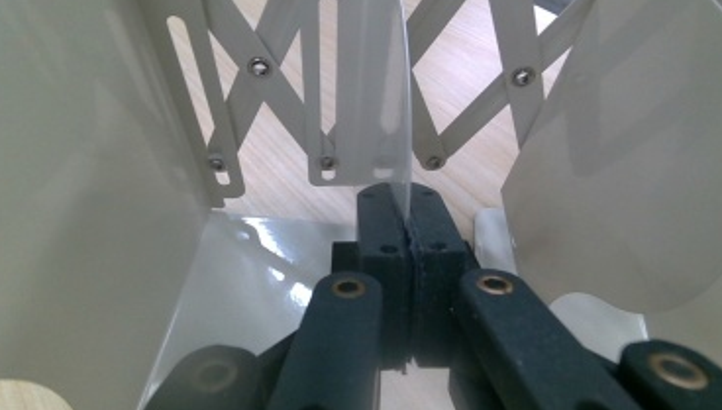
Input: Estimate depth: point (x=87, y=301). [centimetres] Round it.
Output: 15 centimetres
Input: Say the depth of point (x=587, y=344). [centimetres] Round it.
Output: 21 centimetres
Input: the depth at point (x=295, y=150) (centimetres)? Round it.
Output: 27 centimetres
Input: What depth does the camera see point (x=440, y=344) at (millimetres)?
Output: 83 millimetres
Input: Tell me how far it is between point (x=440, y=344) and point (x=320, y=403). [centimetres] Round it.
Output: 4 centimetres
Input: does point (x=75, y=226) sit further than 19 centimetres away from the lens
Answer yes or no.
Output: No
